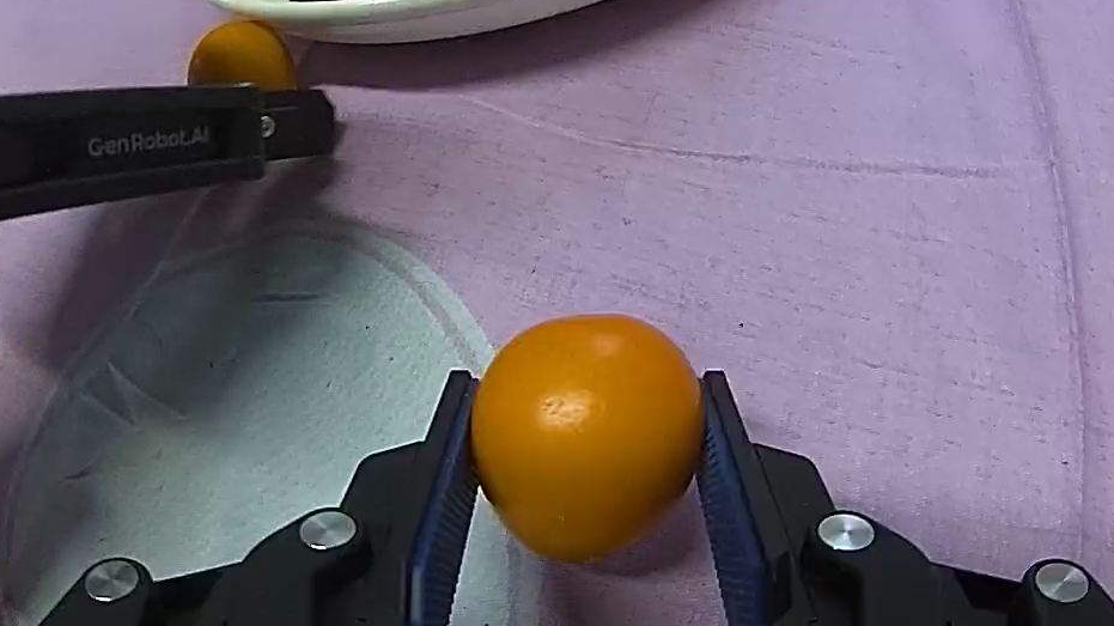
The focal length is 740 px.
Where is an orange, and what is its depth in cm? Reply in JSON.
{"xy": [588, 433], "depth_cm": 9.7}
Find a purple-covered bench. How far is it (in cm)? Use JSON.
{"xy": [1003, 228], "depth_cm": 16.1}
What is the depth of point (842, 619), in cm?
6.6
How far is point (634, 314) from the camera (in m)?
0.164
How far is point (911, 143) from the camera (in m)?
0.182
